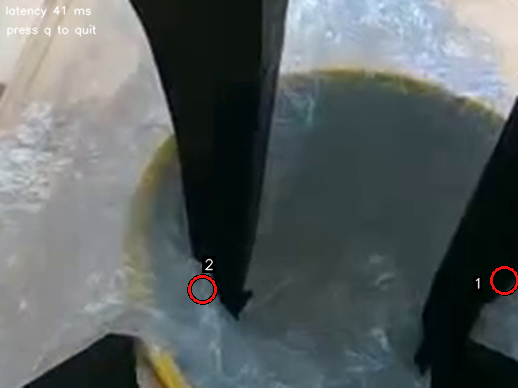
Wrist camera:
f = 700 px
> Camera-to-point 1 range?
Approx. 11.4 centimeters
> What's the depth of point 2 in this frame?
Approx. 12.3 centimeters
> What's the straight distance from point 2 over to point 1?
Approx. 5.0 centimeters
